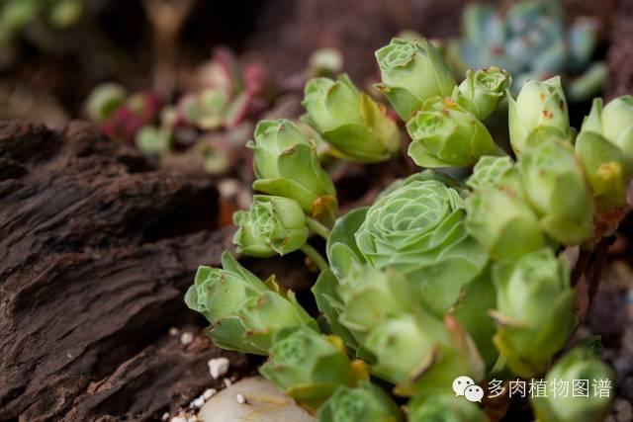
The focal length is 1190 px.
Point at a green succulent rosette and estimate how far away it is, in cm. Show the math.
Location: (423, 237)
Edge pixels: (390, 187), (459, 294)
Apparent size = sqrt((459 - 390)^2 + (294 - 187)^2) = 127 px
Real size: about 4.0 cm
Depth = focal length * real size / apparent size = 1190 * 4.0 / 127 = 37.5 cm
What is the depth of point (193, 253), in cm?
45.3
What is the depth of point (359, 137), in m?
0.431
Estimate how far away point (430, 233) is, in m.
0.371
